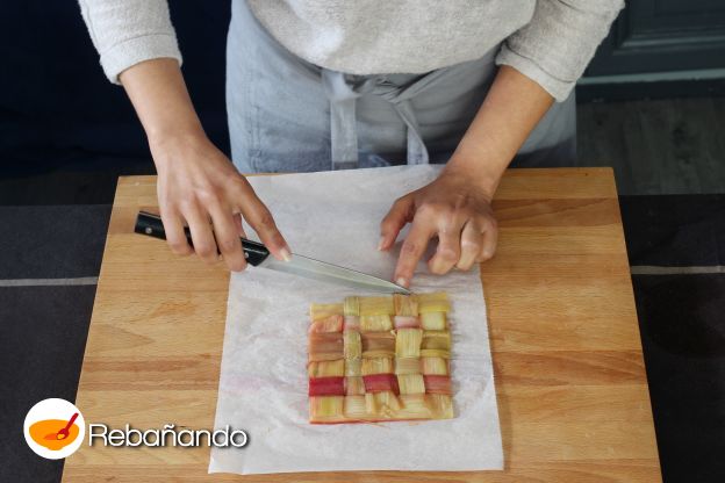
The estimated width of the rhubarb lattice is 12.5 centimeters.
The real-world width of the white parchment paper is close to 26.2 centimeters.
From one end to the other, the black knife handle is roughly 12.0 centimeters.
